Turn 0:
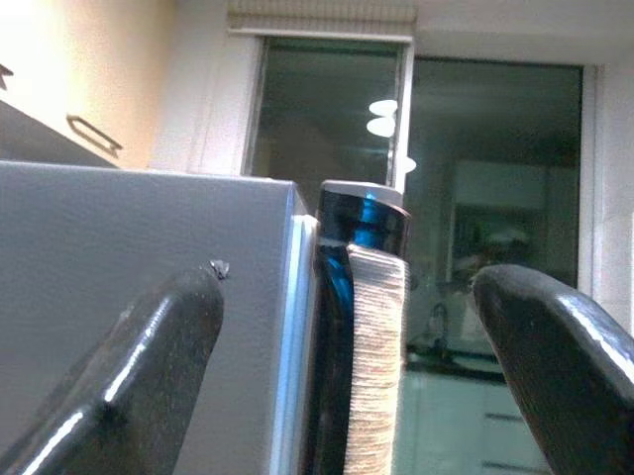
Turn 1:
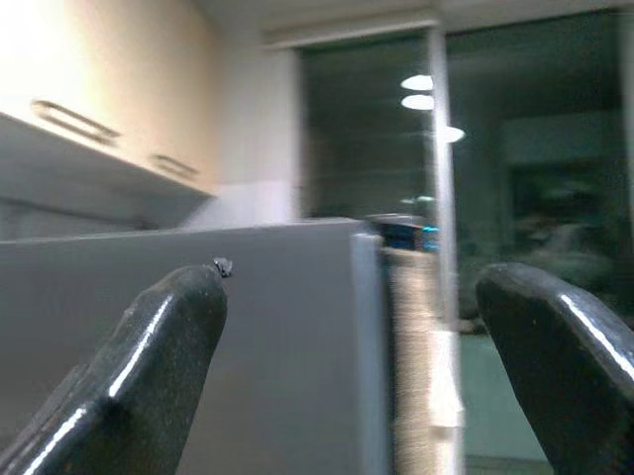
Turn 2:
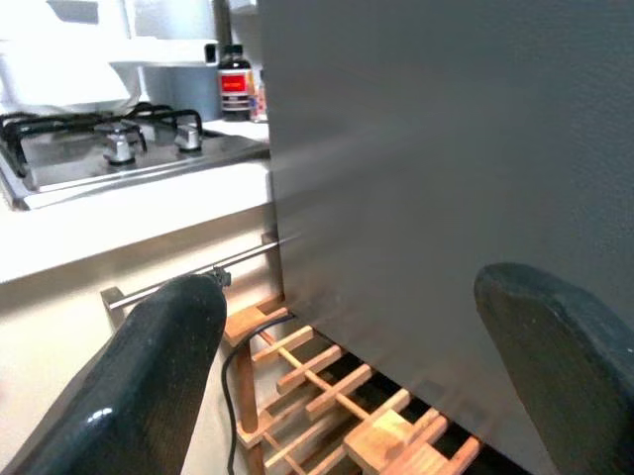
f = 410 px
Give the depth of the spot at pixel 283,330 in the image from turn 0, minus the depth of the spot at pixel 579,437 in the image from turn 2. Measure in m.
0.114 m
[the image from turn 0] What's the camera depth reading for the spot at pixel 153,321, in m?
approximately 0.068 m
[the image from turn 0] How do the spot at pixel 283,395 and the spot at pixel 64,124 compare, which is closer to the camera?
the spot at pixel 283,395
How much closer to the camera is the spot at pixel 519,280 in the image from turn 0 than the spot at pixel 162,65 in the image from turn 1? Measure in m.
0.820 m
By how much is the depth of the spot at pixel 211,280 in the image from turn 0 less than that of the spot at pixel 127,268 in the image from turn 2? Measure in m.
0.297 m
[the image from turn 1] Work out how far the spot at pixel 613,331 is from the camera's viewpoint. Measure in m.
approximately 0.063 m
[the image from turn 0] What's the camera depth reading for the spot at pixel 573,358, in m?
approximately 0.066 m
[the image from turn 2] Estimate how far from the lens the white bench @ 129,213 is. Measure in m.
approximately 0.364 m
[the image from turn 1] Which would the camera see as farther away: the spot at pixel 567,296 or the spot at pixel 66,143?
the spot at pixel 66,143
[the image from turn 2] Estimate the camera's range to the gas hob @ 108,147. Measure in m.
approximately 0.429 m
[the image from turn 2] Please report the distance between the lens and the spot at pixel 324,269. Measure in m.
approximately 0.403 m
